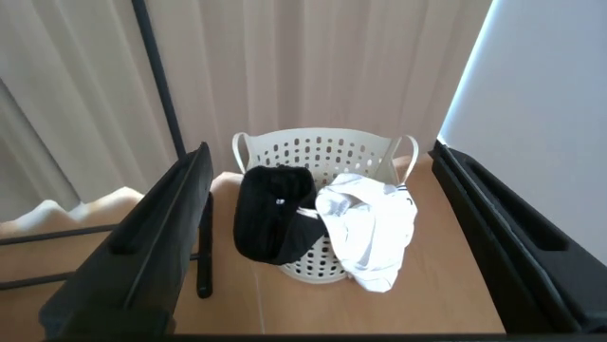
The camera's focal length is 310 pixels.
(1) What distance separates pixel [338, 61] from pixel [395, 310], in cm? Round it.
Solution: Roughly 75 centimeters in a straight line.
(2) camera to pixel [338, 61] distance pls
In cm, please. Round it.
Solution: 97 centimeters from the camera.
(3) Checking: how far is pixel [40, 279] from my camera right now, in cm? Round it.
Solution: 87 centimeters, roughly.
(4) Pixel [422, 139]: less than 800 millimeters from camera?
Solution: No
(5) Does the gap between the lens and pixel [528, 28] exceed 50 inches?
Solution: No
